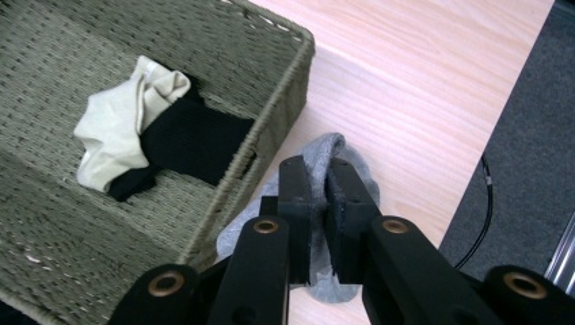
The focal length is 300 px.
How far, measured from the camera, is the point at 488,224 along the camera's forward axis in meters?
0.96

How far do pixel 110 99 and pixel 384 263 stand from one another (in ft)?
1.03

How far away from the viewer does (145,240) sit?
307 mm

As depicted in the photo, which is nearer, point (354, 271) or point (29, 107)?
point (354, 271)

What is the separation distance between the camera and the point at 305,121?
32.2cm

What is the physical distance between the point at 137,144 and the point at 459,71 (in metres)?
0.34

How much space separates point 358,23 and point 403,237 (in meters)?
0.32

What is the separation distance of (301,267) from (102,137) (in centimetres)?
28.7

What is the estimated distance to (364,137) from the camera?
0.32 meters

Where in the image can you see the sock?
[323, 152]

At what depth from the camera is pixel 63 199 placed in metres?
0.32

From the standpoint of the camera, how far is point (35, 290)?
21.0 centimetres

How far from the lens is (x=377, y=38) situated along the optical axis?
0.33m

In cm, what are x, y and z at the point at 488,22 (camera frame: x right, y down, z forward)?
(22.6, -15.7, 32.8)

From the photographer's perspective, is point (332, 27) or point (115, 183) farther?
point (332, 27)

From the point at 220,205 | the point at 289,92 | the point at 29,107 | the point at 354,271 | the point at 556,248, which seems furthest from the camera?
the point at 556,248

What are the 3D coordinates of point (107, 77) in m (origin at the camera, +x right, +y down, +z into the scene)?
(-0.204, -0.097, 0.334)

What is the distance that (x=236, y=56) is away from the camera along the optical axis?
308mm
